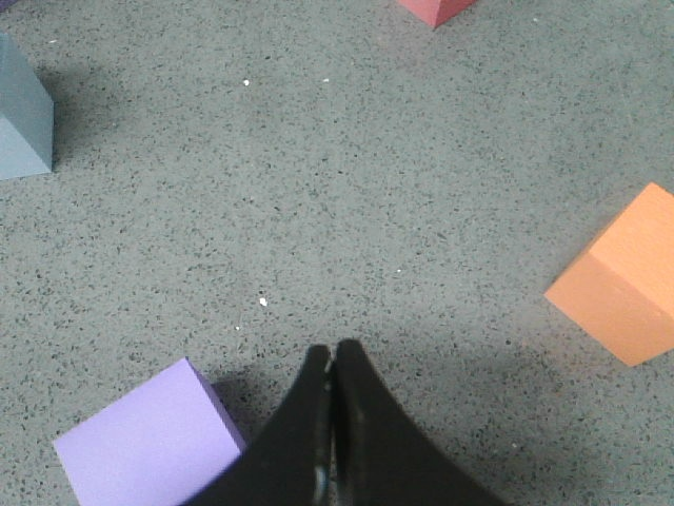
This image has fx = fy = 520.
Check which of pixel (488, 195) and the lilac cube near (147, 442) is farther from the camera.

When pixel (488, 195) and the lilac cube near (147, 442) are compared by camera distance, the farther is pixel (488, 195).

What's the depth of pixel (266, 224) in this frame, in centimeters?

In this image, the depth of pixel (266, 224) is roughly 32.7 cm.

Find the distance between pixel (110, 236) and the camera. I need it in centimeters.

In this image, the depth of pixel (110, 236) is roughly 32.0 cm.

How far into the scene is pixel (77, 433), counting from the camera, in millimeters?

The camera sees pixel (77, 433) at a depth of 214 mm.

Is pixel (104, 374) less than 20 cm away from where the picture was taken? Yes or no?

no

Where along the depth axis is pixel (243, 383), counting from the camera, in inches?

The depth of pixel (243, 383) is 11.2 in.

